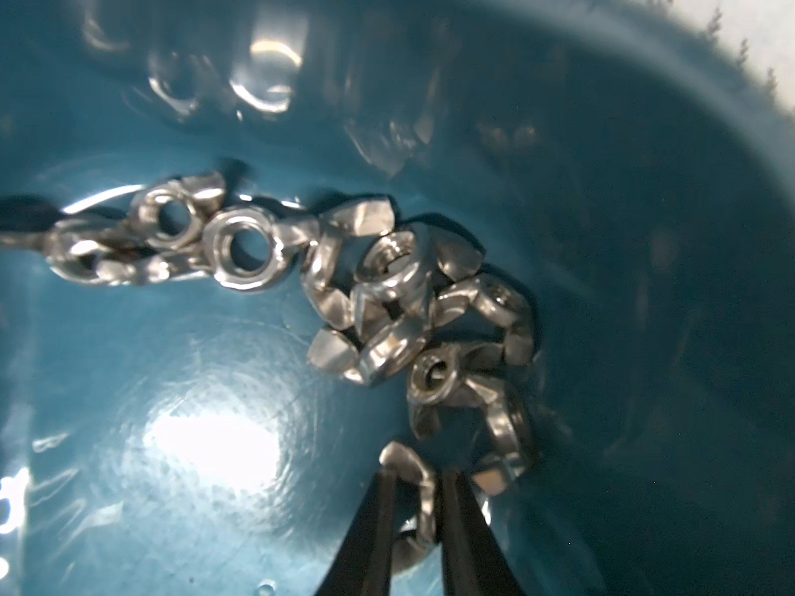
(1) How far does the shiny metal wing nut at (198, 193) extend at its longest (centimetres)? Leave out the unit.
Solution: 2.2
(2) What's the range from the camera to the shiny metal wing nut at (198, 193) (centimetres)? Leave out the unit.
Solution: 7.8
